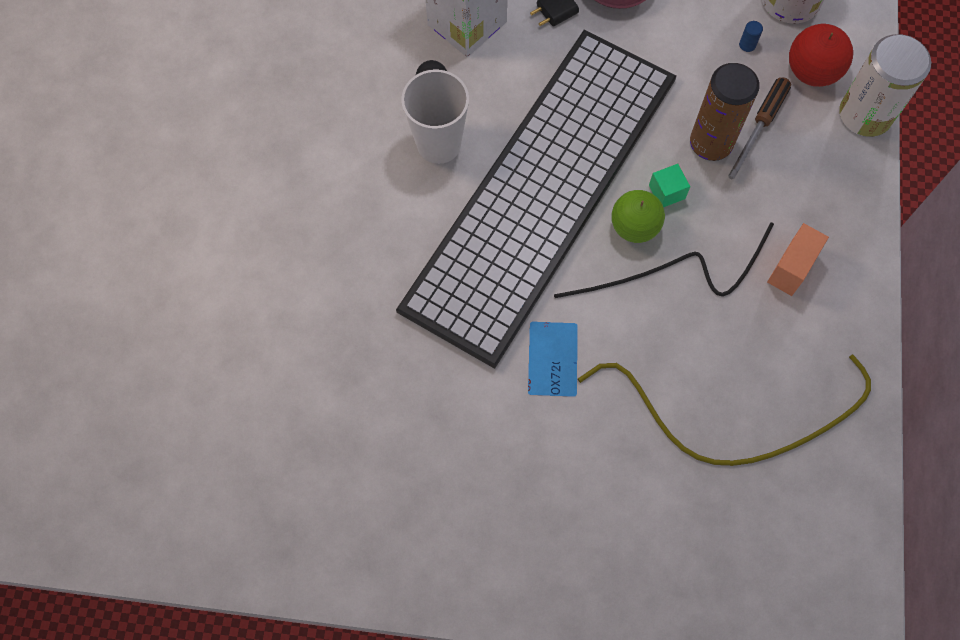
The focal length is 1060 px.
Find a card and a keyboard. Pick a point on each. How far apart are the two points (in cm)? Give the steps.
Card: at (553, 359), depth: about 118.3 cm
Keyboard: at (536, 199), depth: about 123.6 cm
Difference across the image: about 18.6 cm
Depth difference = 123.6 - 118.3 = 5.3 cm
Total distance = sqrt(difference across the image^2 + depth difference^2) = sqrt(18.6^2 + 5.3^2) = 19.3 cm
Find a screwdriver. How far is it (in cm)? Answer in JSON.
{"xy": [764, 117], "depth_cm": 126.5}
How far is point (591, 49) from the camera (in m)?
1.302
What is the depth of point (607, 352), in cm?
118.7
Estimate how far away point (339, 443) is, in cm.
115.3
